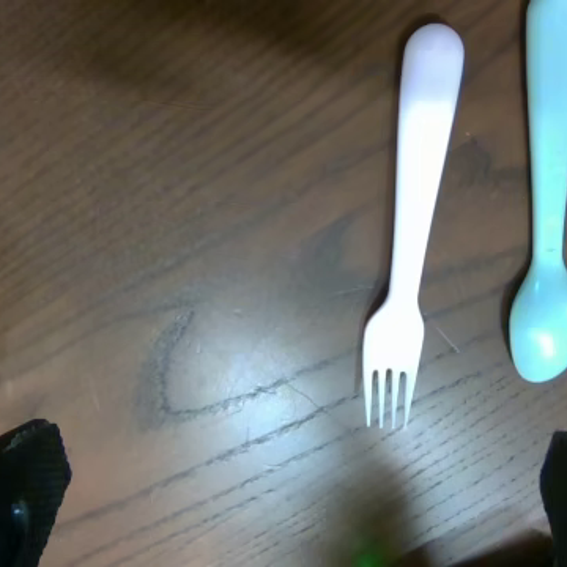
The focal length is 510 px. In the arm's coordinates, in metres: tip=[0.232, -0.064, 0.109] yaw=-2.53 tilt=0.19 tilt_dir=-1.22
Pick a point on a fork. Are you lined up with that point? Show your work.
Fork: pixel (432, 57)
Spot straight below the gripper: (283, 291)
Gap right in the picture ≈ 0.053 m
Gap up in the picture ≈ 0.090 m
Picture right, in the arm's axes = (cos(yaw), sin(yaw)) = (cos(-2.53), sin(-2.53)) = (-0.819, -0.574)
Picture up, in the arm's axes = (-sin(yaw), cos(yaw)) = (0.574, -0.819)
Move = gap right × picture right + gap up × picture up = 0.053 × (-0.819, -0.574) + 0.090 × (0.574, -0.819) = (0.008, -0.104) m
Target = tip + move = (0.232, -0.064) + (0.008, -0.104) = (0.240, -0.168) m
Length of the move = √(0.008² + (-0.104)²) = 0.104 m
Lined up (within 0.02 m)? 0.104 ≥ 0.02, so no
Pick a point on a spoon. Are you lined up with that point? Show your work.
Spoon: pixel (550, 306)
Spot straight below the gripper: (283, 291)
Gap right in the picture ≈ 0.109 m
Gap up in the picture ≈ -0.005 m
Picture right, in the arm's axes = (cos(yaw), sin(yaw)) = (cos(-2.53), sin(-2.53)) = (-0.819, -0.574)
Picture up, in the arm's axes = (-sin(yaw), cos(yaw)) = (0.574, -0.819)
Move = gap right × picture right + gap up × picture up = 0.109 × (-0.819, -0.574) + (-0.005) × (0.574, -0.819) = (-0.092, -0.058) m
Target = tip + move = (0.232, -0.064) + (-0.092, -0.058) = (0.140, -0.122) m
Length of the move = √((-0.092)² + (-0.058)²) = 0.109 m
Lined up (within 0.02 m)? 0.109 ≥ 0.02, so no
